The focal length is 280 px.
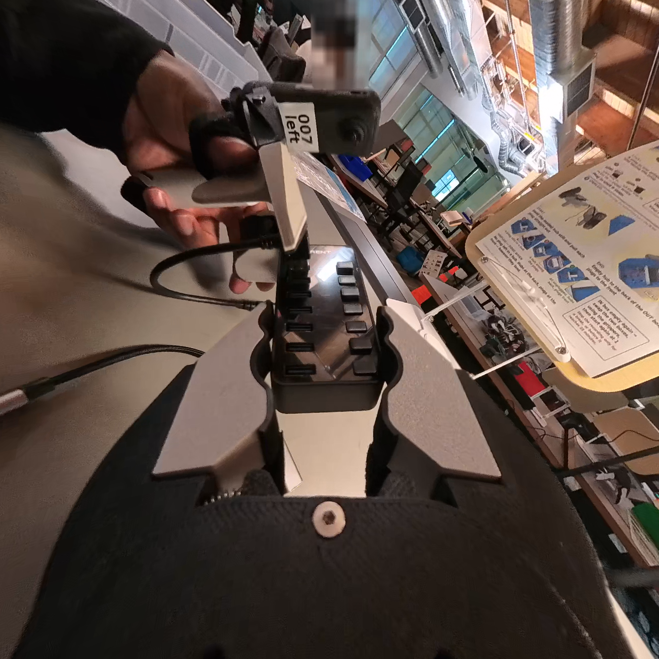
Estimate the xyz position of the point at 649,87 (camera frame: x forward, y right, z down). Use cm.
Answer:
(257.5, 298.0, -225.2)

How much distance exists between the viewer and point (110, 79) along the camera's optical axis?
184 millimetres

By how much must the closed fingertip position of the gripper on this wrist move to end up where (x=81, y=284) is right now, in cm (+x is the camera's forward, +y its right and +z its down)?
(1.7, -15.2, -1.5)

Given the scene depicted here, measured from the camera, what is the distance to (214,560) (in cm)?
4.5

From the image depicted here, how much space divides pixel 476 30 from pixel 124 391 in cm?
675.3

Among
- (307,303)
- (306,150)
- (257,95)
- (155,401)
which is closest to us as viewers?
(155,401)

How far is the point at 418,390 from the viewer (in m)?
0.084

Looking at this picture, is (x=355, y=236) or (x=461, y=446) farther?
(x=355, y=236)

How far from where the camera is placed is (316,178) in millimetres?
673

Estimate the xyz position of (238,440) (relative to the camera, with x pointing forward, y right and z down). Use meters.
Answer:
(0.068, -0.022, 0.027)

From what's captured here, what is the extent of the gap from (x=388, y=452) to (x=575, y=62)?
4.834 meters

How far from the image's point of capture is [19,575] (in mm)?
99

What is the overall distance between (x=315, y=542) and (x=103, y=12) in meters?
0.313

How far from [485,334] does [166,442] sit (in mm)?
2168

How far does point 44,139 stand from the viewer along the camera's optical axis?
0.711 feet

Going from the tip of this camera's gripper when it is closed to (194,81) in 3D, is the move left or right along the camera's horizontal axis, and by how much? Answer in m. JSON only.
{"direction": "left", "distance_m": 0.091}

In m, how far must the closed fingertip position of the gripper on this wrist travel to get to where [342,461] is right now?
0.142

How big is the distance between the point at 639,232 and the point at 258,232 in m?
0.549

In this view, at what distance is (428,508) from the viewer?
5.3cm

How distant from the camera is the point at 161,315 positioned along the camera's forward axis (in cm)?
19.4

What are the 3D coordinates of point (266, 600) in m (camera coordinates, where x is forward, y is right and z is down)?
(0.041, -0.009, 0.041)

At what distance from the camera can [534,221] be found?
0.477 m

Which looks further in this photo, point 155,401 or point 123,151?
point 123,151

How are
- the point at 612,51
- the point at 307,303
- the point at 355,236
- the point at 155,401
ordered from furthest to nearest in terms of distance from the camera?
the point at 612,51, the point at 355,236, the point at 307,303, the point at 155,401

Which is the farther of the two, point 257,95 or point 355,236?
point 355,236

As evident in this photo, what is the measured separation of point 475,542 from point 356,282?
0.123 metres

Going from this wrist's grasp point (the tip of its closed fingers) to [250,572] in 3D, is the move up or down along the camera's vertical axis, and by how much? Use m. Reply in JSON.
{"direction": "down", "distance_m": 0.052}
